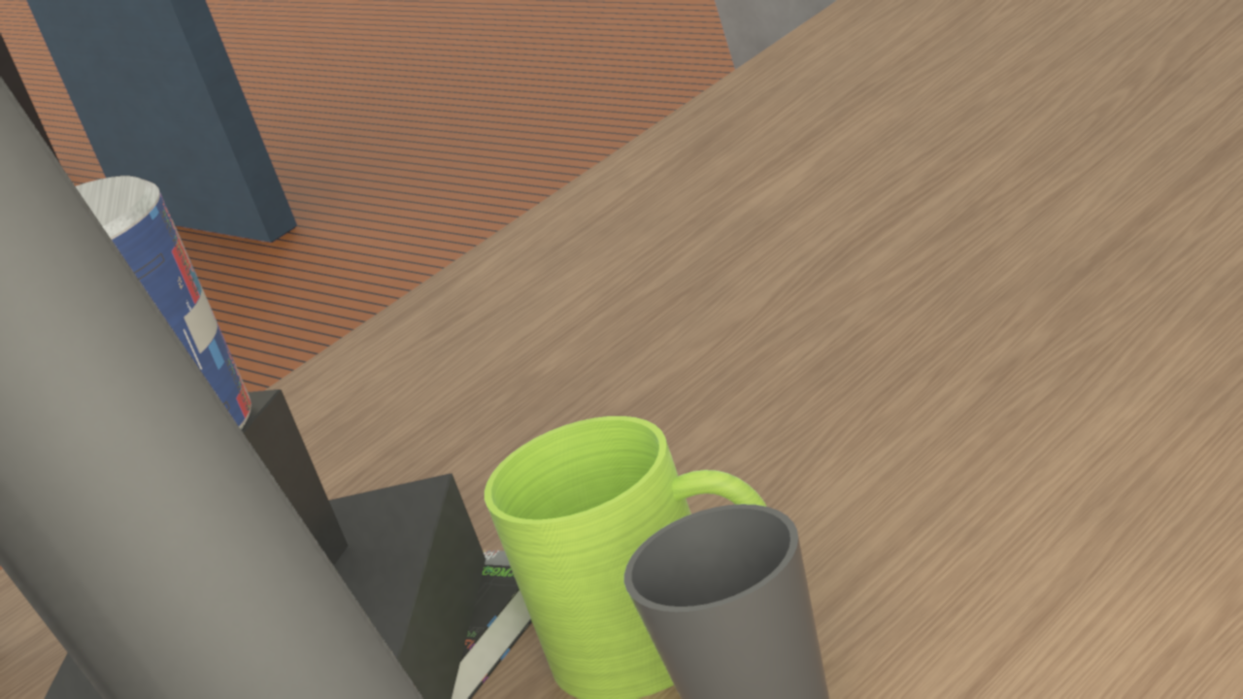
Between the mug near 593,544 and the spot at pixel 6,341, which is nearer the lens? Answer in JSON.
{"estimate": "spot at pixel 6,341"}

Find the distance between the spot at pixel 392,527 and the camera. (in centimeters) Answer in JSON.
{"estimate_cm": 97.5}

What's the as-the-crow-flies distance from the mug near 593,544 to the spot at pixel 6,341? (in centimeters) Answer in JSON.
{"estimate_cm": 41.7}

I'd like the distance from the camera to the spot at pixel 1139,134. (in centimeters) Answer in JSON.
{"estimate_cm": 126.7}

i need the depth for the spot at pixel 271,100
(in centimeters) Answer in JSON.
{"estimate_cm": 389.3}

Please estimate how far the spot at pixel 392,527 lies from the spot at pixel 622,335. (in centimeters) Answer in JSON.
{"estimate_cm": 29.7}

